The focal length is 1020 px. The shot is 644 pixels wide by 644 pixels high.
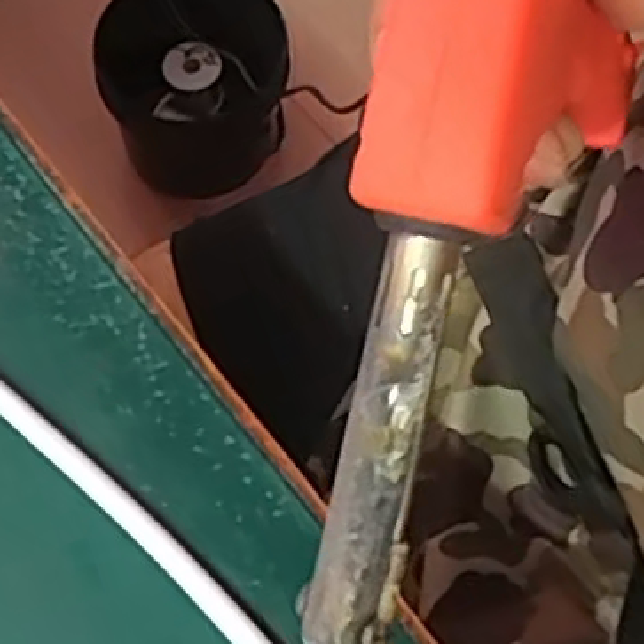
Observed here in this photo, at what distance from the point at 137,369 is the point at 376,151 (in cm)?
10.1

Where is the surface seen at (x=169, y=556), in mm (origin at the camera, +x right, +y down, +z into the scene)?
(-35, 52, 236)

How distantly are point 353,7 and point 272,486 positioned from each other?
1.511m

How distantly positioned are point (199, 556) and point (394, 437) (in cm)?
7.0

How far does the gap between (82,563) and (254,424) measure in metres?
0.051

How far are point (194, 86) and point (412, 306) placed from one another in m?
0.968

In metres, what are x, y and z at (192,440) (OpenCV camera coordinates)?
(-0.032, 0.028, 0.250)

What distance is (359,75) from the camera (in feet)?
5.512

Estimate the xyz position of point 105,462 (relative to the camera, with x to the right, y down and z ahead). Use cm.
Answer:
(-5.2, 3.3, 24.6)

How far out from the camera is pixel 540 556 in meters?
0.396

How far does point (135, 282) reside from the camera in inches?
10.49

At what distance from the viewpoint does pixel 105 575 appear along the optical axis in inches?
9.23

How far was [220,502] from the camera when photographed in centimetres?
24.5

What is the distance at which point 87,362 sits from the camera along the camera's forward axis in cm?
25.6

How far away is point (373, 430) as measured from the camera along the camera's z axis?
0.193m

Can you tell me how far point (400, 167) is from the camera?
0.182 m

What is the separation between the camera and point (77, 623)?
0.760 ft

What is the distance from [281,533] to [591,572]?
176mm
